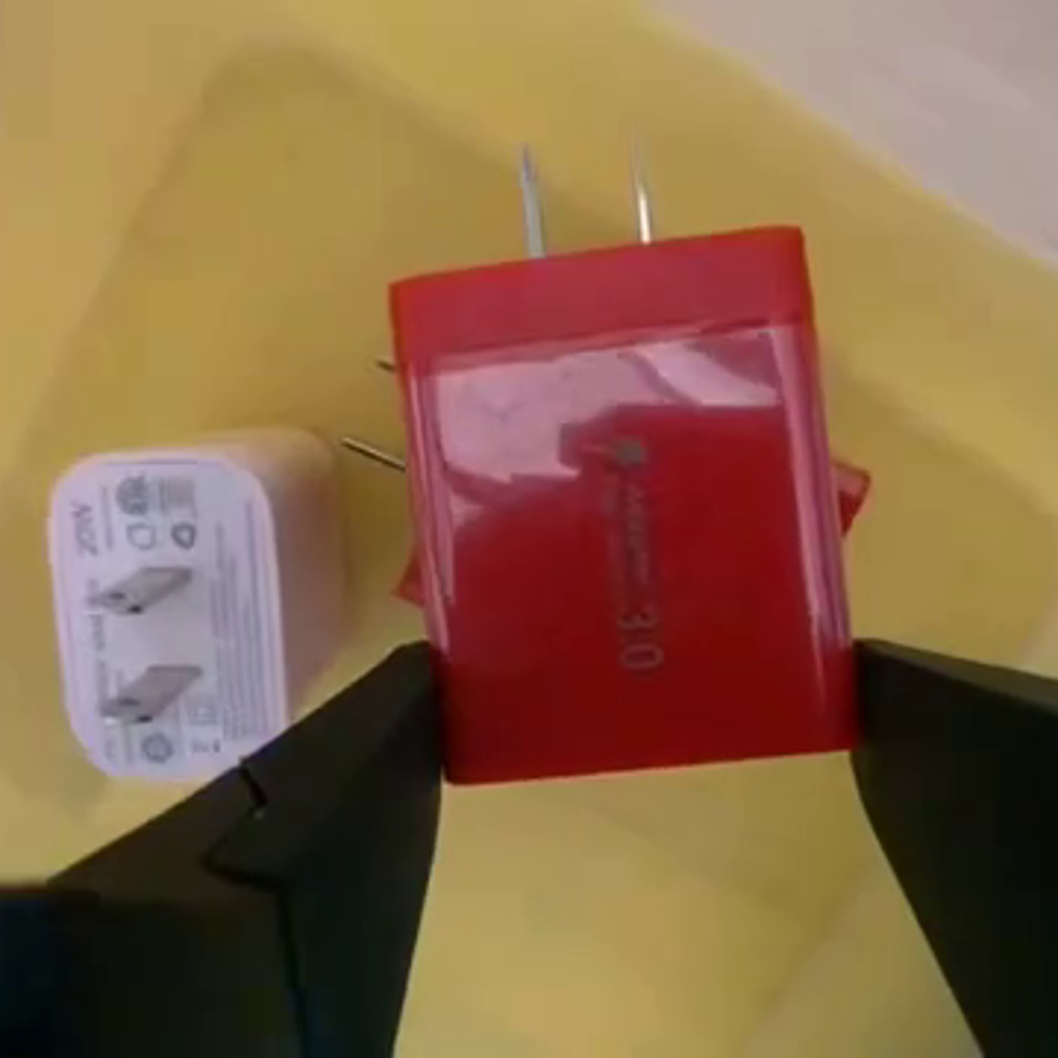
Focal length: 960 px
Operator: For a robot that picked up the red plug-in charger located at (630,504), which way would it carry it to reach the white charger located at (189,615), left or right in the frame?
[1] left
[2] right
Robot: 1
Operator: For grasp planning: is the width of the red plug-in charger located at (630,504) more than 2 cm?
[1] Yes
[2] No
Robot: 1
